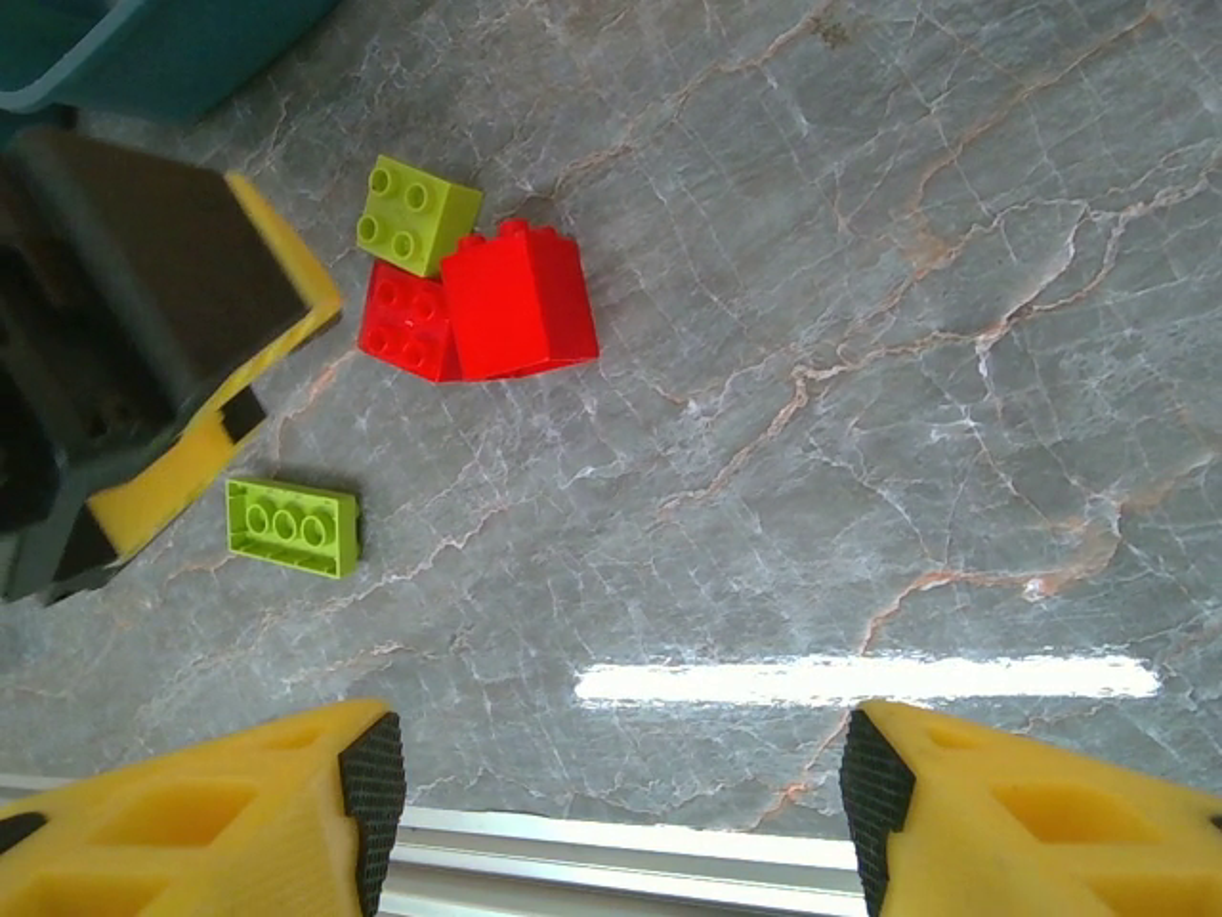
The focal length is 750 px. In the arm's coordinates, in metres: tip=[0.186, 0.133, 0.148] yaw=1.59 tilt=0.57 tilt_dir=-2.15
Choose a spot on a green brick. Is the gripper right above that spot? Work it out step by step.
Green brick: pixel (294, 526)
Spot straight below the gripper: (845, 516)
Offset right in the picture ~ -0.208 m
Offset up in the picture ~ -0.023 m
Picture right, in the arm's axes = (cos(yaw), sin(yaw)) = (cos(1.59), sin(1.59)) = (-0.019, 1.000)
Picture up, in the arm's axes = (-sin(yaw), cos(yaw)) = (-1.000, -0.019)
Move = offset right * picture right + offset up * picture up = -0.208 * (-0.019, 1.000) + (-0.023) * (-1.000, -0.019) = (0.027, -0.208) m
Target = tip + move = (0.186, 0.133) + (0.027, -0.208) = (0.213, -0.075) m
Length of the move = sqrt(0.027**2 + (-0.208)**2) = 0.210 m
Lined up (within 0.02 m)? 0.210 >= 0.02, so no
